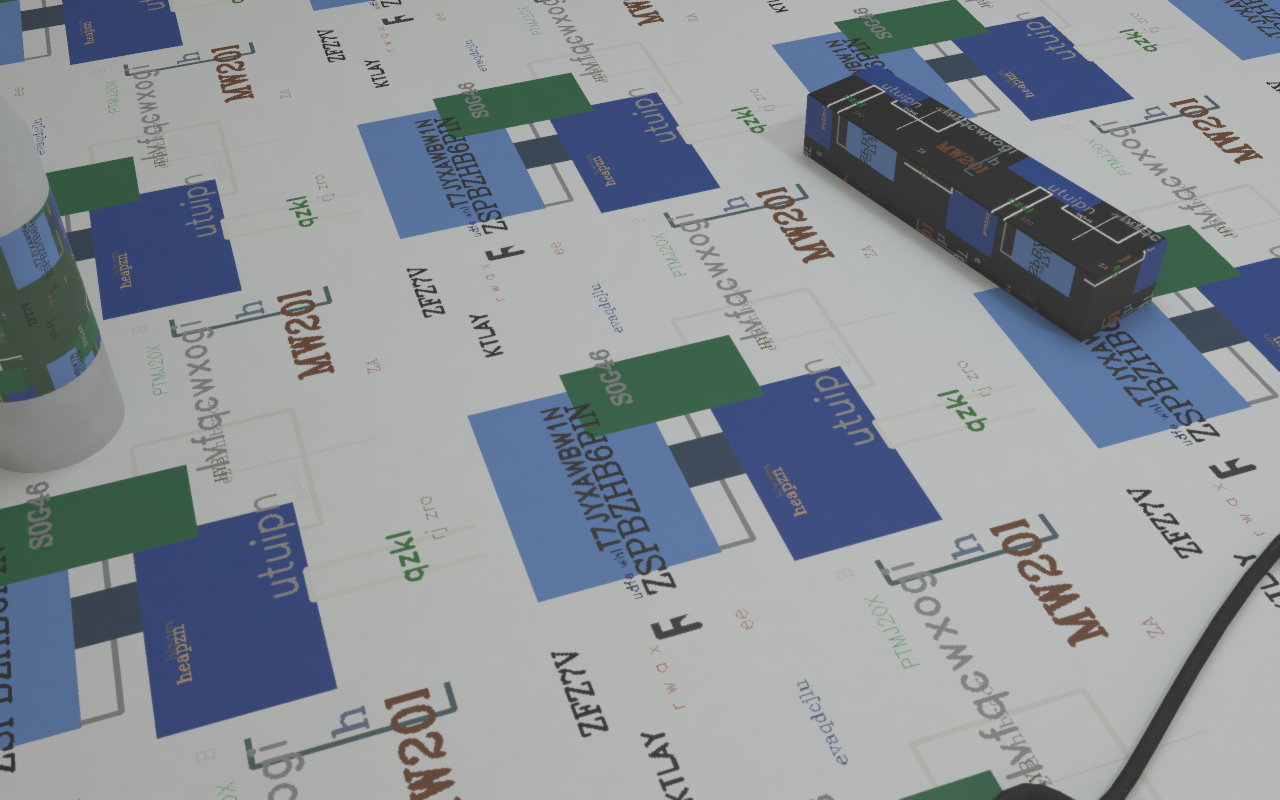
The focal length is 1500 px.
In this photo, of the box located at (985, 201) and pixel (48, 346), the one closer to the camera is pixel (48, 346).
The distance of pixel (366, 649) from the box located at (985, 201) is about 13.5 inches.
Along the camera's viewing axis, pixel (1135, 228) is 26.3 inches out.
